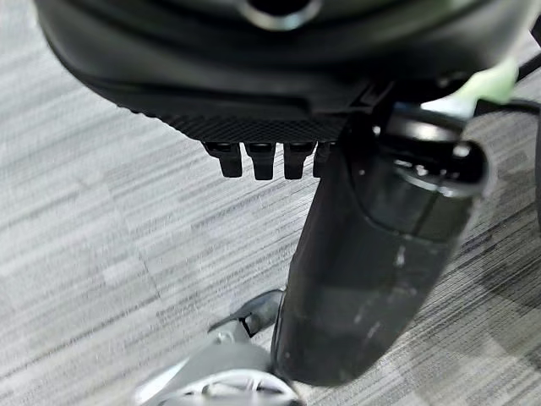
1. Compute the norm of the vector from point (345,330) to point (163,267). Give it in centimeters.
Around 58.7cm.
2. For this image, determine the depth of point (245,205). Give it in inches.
Point (245,205) sits about 24.0in away.
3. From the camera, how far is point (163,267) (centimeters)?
Around 57.4cm.
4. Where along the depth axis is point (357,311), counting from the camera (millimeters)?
I'd estimate 67mm.
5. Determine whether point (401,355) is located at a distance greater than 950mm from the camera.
nope
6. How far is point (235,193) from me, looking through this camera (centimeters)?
Maybe 61.4cm.
